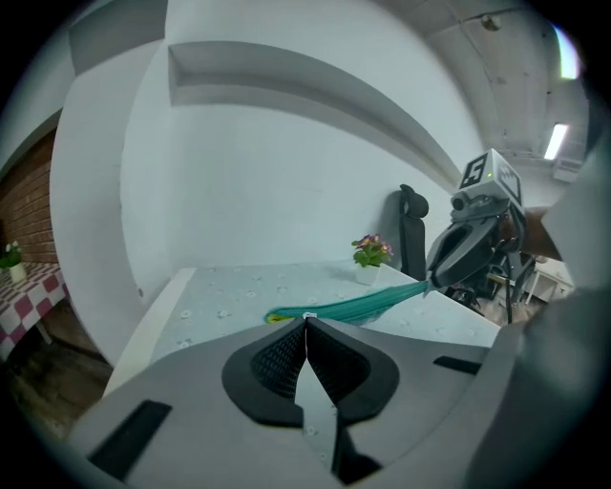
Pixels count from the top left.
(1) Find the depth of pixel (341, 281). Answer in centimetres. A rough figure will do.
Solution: 44 cm
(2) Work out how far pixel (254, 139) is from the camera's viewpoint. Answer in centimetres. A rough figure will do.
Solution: 42 cm
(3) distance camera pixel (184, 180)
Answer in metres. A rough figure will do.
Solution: 0.37 m
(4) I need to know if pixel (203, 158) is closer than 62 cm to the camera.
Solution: yes
